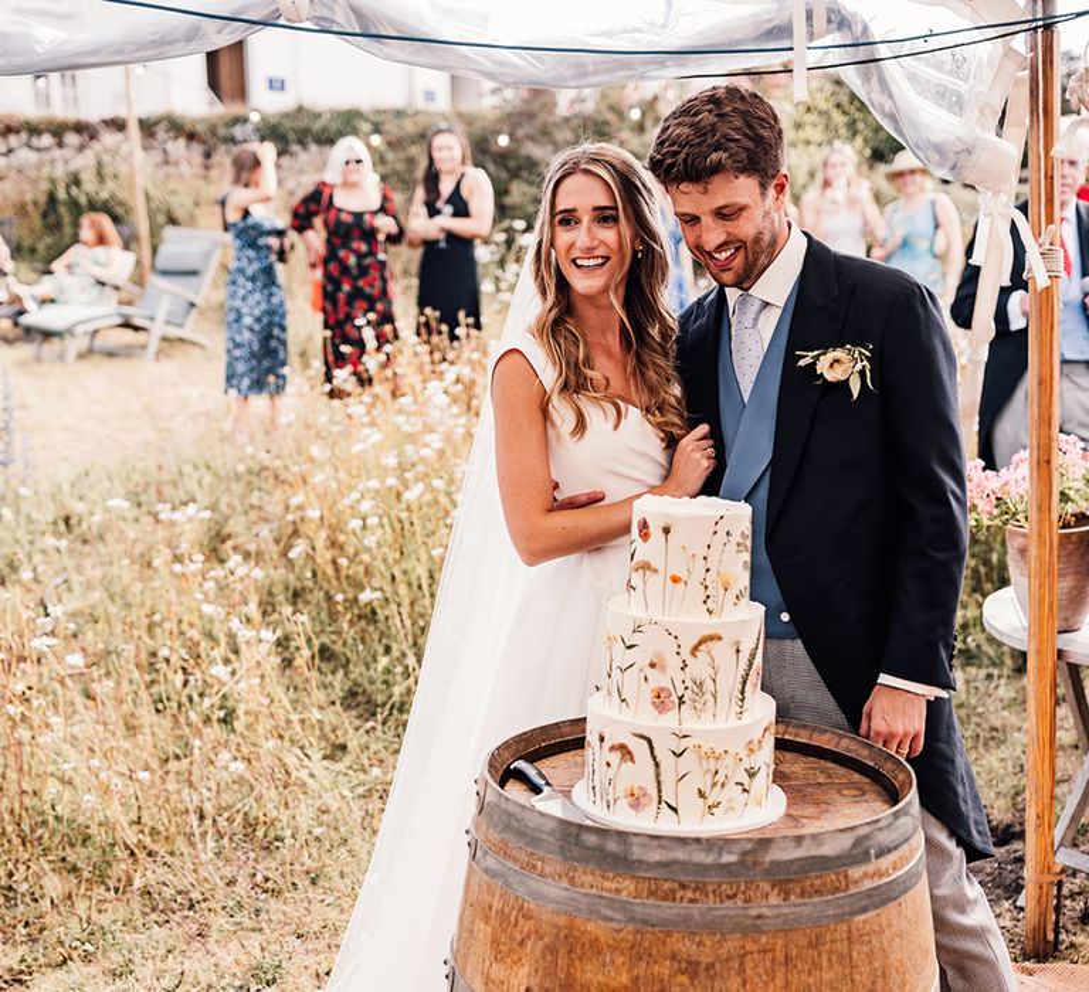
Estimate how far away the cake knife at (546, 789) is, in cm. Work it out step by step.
Edge pixels: (517, 760), (576, 822)
Physical span across the view ≈ 13.7 cm
Apparent span = √((576 − 517)² + (822 − 760)²) = 86 px
Focal length ≈ 1320 px
Depth = focal length × physical span / apparent span = 1320 × 13.7 / 86 = 210.3 cm
